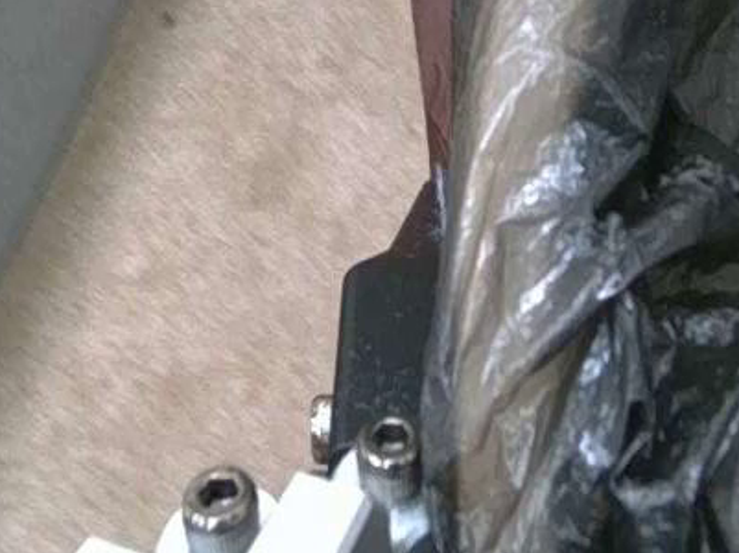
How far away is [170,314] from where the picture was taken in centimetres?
68.4

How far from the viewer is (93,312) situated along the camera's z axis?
0.693 metres

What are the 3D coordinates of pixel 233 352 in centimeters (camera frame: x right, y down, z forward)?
(-9.7, 4.0, 65.9)

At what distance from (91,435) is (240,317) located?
0.119 meters

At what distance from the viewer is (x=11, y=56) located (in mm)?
698

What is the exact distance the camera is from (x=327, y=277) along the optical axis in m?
0.676

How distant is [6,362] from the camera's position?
2.230 feet

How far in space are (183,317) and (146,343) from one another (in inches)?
1.16

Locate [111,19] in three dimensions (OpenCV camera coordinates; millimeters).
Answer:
(-240, -181, 838)

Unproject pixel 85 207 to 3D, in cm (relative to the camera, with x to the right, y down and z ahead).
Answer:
(-23.2, -4.4, 75.0)

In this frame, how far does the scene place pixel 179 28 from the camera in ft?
2.749

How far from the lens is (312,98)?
0.773 metres

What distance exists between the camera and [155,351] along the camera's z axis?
0.669 meters

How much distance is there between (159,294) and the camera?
69.2 cm
